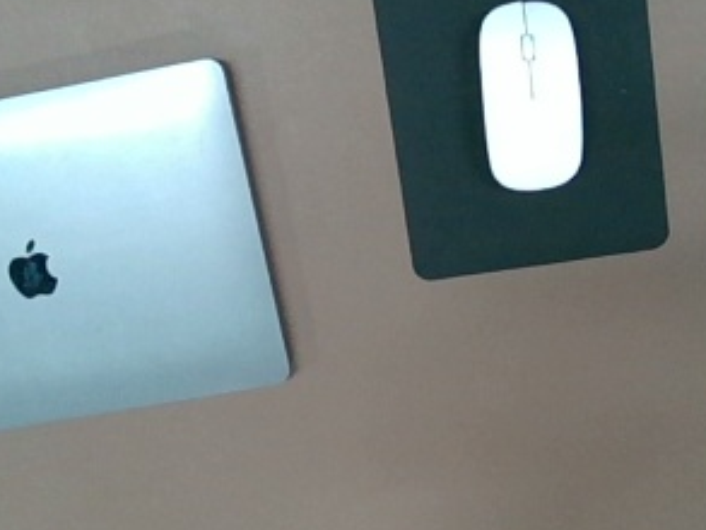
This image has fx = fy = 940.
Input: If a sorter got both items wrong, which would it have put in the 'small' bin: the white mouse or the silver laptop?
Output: the silver laptop
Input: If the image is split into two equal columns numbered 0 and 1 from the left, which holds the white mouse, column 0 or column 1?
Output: column 1
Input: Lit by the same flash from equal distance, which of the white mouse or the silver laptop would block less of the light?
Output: the white mouse
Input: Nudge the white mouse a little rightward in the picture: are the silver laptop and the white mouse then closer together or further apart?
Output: further apart
